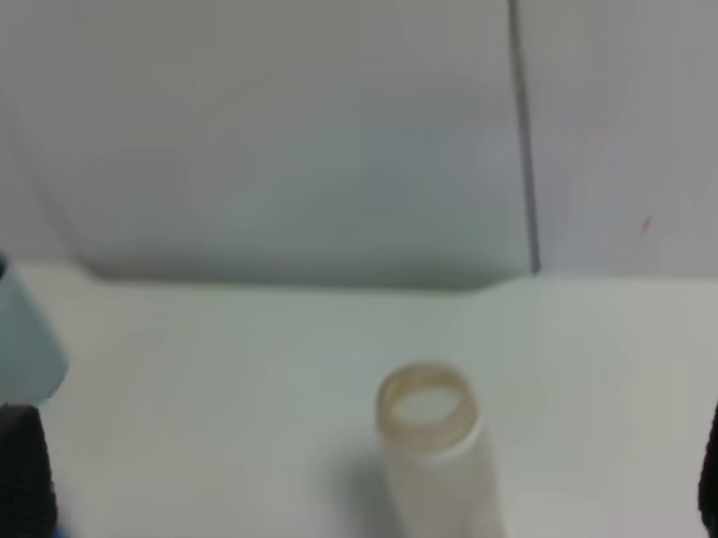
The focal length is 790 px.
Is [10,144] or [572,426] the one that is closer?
[572,426]

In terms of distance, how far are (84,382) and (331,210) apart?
22.7cm

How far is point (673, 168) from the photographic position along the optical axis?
0.534 m

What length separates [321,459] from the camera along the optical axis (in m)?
0.487

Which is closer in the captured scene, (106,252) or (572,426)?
(572,426)

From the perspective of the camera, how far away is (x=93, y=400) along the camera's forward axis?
0.568m

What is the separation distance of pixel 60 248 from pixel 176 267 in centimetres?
11.7

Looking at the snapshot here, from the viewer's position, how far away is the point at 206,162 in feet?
2.062

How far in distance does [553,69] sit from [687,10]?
0.083m

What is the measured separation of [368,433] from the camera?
1.639 feet

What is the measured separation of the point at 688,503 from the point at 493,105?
0.275 metres

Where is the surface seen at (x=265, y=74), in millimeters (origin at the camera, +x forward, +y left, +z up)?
(563, 66, 138)

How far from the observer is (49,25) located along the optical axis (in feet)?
1.910

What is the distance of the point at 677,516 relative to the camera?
414 mm

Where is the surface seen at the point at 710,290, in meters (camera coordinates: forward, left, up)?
(0.568, -0.252, -0.015)

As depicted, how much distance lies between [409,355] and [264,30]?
0.245 metres

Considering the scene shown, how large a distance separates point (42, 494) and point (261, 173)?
51.8 centimetres

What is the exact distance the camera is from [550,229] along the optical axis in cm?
58.4

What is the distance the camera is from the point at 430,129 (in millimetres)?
559

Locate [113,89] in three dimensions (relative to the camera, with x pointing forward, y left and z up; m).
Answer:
(0.606, 0.187, 0.136)
